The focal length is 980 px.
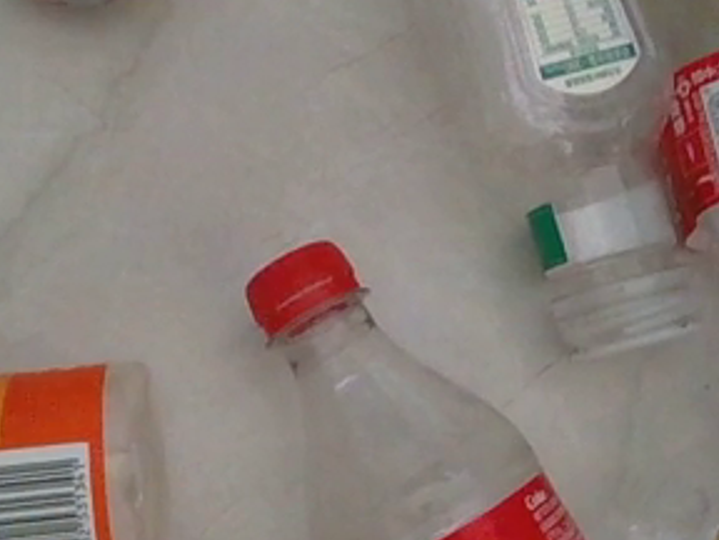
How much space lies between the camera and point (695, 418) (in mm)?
319

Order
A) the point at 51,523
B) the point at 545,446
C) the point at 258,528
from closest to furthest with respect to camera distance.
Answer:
1. the point at 51,523
2. the point at 258,528
3. the point at 545,446

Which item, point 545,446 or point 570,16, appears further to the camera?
point 545,446

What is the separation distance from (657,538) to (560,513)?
71 millimetres

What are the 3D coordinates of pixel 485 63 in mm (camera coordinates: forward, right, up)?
(288, 36, 60)

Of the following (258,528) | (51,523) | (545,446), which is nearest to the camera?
(51,523)

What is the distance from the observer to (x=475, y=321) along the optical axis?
316mm

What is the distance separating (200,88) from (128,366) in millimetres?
113

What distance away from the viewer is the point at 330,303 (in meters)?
0.27

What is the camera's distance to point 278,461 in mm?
292

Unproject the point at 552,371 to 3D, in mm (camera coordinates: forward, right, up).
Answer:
(315, 60, -31)

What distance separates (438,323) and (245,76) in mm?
105

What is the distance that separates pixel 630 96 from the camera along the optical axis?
286 millimetres

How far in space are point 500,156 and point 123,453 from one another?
0.488 feet

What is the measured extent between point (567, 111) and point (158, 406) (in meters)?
0.15

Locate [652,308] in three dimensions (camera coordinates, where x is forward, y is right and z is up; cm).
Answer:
(29.2, 8.4, -1.1)

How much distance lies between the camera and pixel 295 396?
0.978 feet

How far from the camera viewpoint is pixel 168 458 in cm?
28.6

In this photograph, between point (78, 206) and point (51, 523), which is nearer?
point (51, 523)

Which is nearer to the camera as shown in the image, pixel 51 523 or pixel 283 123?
pixel 51 523

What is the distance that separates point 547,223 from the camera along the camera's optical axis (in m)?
0.30

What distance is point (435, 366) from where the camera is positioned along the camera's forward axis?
0.31m

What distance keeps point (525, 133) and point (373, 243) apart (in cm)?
6.2
